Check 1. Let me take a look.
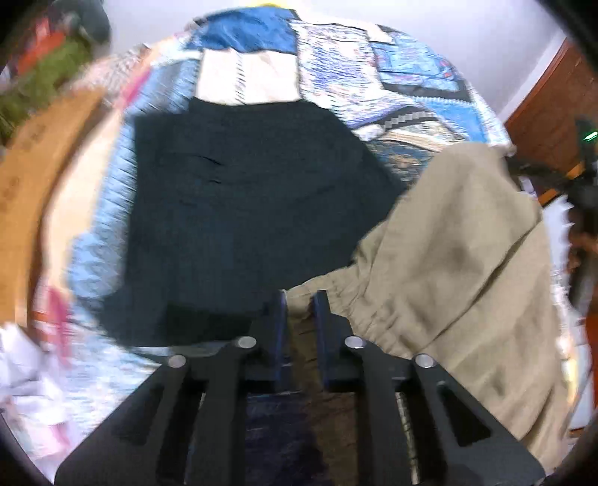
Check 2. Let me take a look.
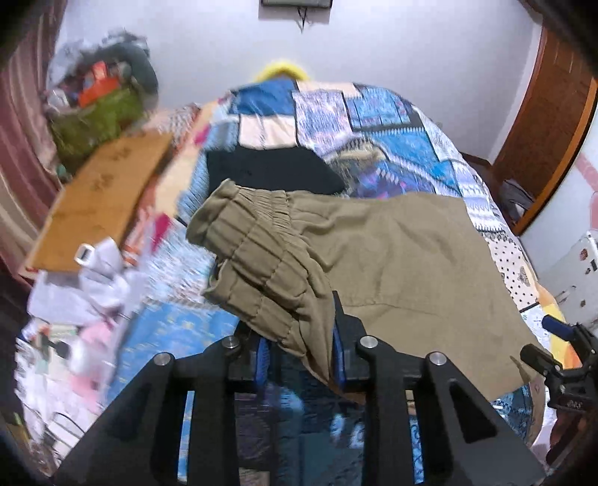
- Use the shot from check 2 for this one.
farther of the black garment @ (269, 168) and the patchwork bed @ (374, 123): The patchwork bed
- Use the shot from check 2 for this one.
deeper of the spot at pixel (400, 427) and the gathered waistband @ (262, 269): The gathered waistband @ (262, 269)
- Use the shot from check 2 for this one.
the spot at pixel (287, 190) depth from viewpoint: 16.2 inches
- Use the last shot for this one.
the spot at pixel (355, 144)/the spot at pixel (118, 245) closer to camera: The spot at pixel (118, 245)
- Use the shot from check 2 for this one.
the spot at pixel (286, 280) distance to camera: 3.5 inches
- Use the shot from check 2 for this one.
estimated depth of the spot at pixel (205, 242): 3.3 inches
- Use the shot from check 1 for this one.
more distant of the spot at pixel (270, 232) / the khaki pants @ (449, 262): The spot at pixel (270, 232)
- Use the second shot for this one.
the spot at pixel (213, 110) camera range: 24.3 inches
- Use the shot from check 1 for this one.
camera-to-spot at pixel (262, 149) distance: 8.4 inches
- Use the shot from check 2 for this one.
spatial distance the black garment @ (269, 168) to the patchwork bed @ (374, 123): 14.9 inches
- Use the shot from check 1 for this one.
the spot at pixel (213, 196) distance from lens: 7.1 inches
